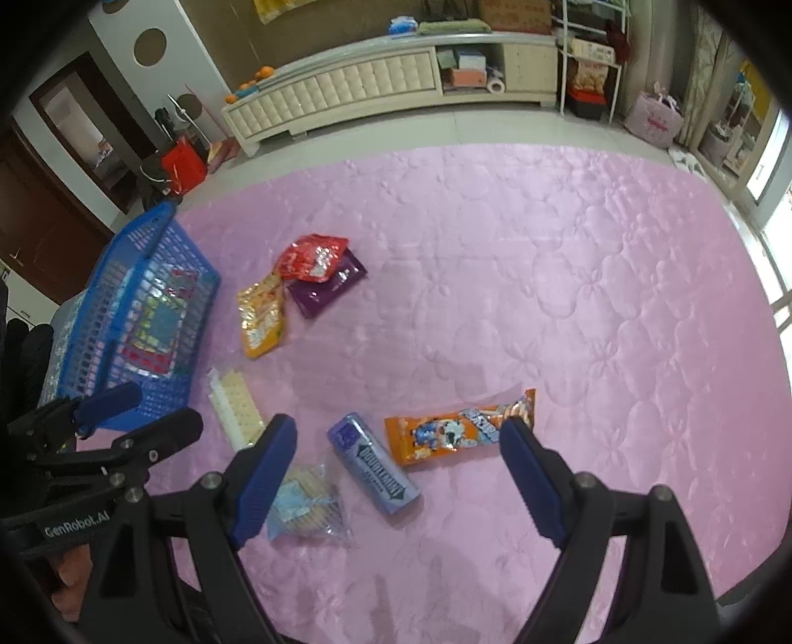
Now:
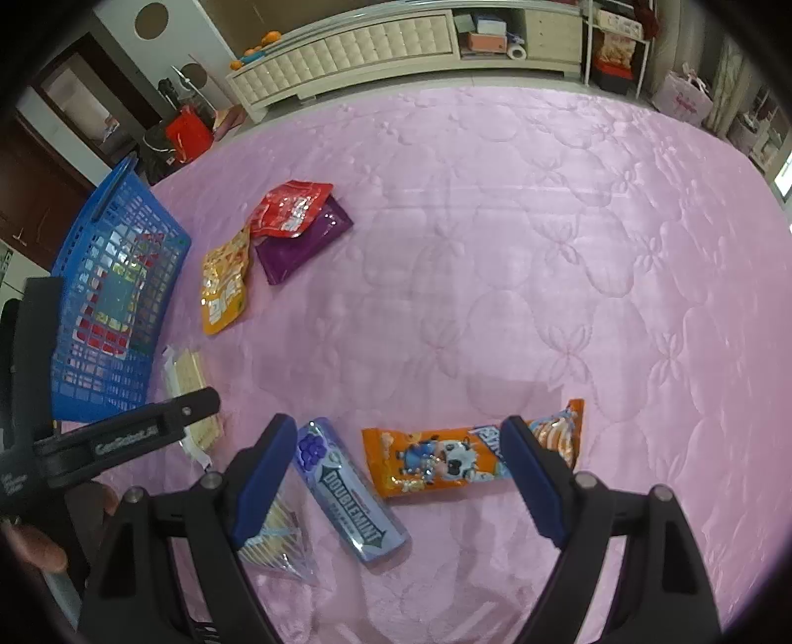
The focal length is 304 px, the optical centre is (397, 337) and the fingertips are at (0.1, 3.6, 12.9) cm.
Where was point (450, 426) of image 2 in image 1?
[446, 411]
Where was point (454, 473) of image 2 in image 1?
[450, 441]
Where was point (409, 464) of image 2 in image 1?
[419, 438]
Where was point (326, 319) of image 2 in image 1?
[352, 344]
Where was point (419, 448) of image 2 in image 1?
[425, 426]
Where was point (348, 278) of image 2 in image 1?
[366, 313]
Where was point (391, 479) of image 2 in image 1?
[407, 449]
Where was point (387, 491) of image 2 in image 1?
[404, 459]
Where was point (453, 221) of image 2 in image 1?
[442, 269]
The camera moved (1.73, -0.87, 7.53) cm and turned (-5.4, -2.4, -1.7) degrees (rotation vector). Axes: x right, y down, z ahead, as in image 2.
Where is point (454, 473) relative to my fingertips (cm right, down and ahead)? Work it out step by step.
Match in image 1: (450, 441)
Lens distortion: small
Corrected for the turn = (450, 441) rotated by (5.4, 2.4, 1.7) degrees = (459, 412)
Parallax in y = 412 − 473 = -61 px
Pixels from centre = 412 − 337 = 75 px
Depth = (focal length × move down − pixels from centre × move ahead) / parallax = (304 × (-0.87) − 75 × 7.53) / (-61) = (-264.48 − 564.75) / (-61) = -829.23 / (-61) = 13.6 cm
Right of the camera ≈ 2.8 cm
Down from the camera ≈ 6.7 cm
From the fingertips = (right, down, depth) − fingertips = (2.8, 6.7, 13.6) − (0.1, 3.6, 12.9) = (2.7, 3.1, 0.7) cm
Would the fingertips close on that exact spot? no
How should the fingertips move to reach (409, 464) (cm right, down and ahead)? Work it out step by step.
Match in image 1: (419, 438)
Lens distortion: small
Corrected for the turn = (419, 438) rotated by (5.4, 2.4, 1.7) degrees = (429, 408)
Parallax in y = 408 − 464 = -56 px
Pixels from centre = 408 − 337 = 71 px
Depth = (focal length × move down − pixels from centre × move ahead) / parallax = (304 × (-0.87) − 71 × 7.53) / (-56) = (-264.48 − 534.63) / (-56) = -799.11 / (-56) = 14.3 cm
Right of the camera ≈ 0.6 cm
Down from the camera ≈ 6.4 cm
From the fingertips = (right, down, depth) − fingertips = (0.6, 6.4, 14.3) − (0.1, 3.6, 12.9) = (0.5, 2.8, 1.4) cm
Would the fingertips close on that exact spot? no
